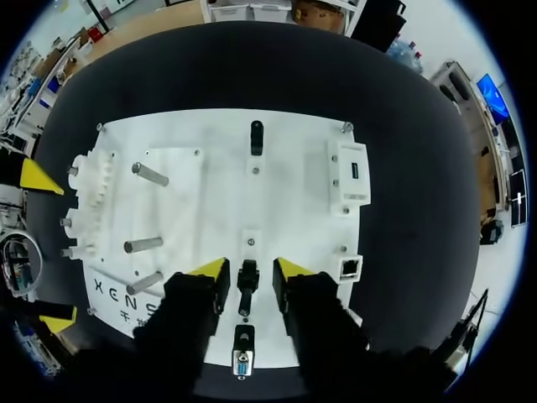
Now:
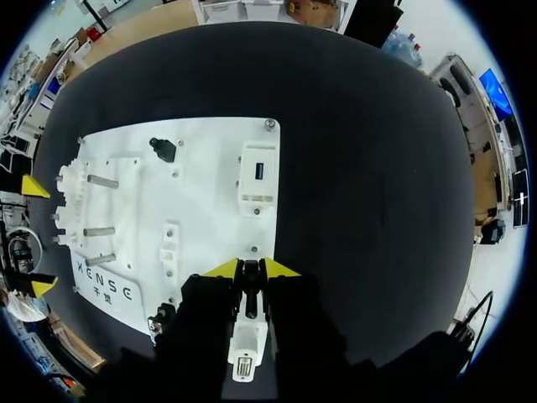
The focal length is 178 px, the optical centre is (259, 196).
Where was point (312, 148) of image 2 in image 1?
[377, 152]
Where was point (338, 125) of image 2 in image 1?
[391, 133]
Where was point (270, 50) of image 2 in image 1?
[323, 55]
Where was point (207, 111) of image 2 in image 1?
[279, 105]
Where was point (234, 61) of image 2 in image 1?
[293, 60]
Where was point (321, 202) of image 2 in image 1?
[387, 201]
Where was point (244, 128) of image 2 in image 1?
[323, 128]
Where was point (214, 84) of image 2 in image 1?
[279, 79]
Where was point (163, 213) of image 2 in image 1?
[239, 216]
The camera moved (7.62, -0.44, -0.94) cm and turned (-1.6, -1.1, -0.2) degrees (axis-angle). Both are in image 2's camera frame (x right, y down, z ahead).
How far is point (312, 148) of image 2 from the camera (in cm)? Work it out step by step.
In image 1: (377, 152)
Lens distortion: too large to triangulate
Estimated depth: about 15.7 cm
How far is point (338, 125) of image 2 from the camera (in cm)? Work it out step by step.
In image 1: (391, 133)
Lens distortion: too large to triangulate
Estimated depth: about 16.0 cm
